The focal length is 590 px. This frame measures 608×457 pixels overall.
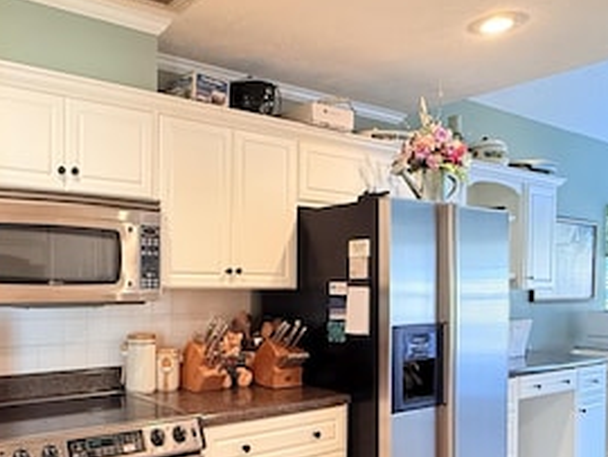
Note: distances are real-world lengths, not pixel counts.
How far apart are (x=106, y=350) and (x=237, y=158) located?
1092 mm

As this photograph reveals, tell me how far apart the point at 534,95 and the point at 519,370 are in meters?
2.32

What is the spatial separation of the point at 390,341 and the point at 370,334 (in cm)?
9

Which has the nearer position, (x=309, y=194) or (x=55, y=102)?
(x=55, y=102)

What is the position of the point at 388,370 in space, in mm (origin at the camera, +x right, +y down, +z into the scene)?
(331, 632, 2673)

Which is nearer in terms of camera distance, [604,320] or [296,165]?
[296,165]

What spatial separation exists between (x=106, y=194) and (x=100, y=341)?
2.38ft

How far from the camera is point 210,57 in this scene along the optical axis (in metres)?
3.08

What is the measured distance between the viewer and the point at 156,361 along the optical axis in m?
2.58

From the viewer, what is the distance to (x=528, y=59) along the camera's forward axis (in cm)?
354

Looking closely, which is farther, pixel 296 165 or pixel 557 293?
pixel 557 293

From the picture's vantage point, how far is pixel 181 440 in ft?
6.68

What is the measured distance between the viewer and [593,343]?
574 cm

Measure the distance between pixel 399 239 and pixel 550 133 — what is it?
3.60m

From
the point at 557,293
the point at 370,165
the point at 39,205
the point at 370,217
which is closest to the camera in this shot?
the point at 39,205

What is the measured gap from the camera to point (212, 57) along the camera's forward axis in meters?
3.08

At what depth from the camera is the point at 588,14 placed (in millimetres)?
3020

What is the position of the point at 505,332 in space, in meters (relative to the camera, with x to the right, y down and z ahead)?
(0.95, 0.55, 3.26)

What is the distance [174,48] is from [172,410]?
1771 mm

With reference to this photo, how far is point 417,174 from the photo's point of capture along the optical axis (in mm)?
3151

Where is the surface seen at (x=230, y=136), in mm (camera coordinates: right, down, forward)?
(-373, -420, 2801)

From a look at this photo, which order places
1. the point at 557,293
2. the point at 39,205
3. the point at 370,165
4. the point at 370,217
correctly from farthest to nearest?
the point at 557,293
the point at 370,165
the point at 370,217
the point at 39,205

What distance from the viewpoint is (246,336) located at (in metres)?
2.99
